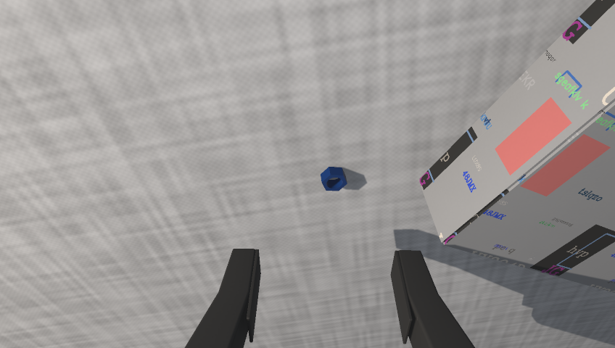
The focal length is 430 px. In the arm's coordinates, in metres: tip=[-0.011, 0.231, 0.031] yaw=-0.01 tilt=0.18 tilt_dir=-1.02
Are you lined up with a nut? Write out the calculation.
Nut: at (336, 183)
Spot straight below the gripper: (315, 181)
Error right in the image ≈ 0.008 m
Error up in the image ≈ 0.000 m
Image right, in the arm's axes = (cos(yaw), sin(yaw)) = (cos(-0.01), sin(-0.01)) = (1.000, -0.010)
Image up, in the arm's axes = (-sin(yaw), cos(yaw)) = (0.010, 1.000)
Move = error right · image right + error up · image up = 0.008 · (1.000, -0.010) + 0.000 · (0.010, 1.000) = (0.008, 0.000) m
Goal = tip + move = (-0.011, 0.231) + (0.008, 0.000) = (-0.003, 0.231) m
Distance to move = √(0.008² + 0.000²) = 0.008 m
Lined up (within 0.02 m)? 0.008 < 0.02, so yes
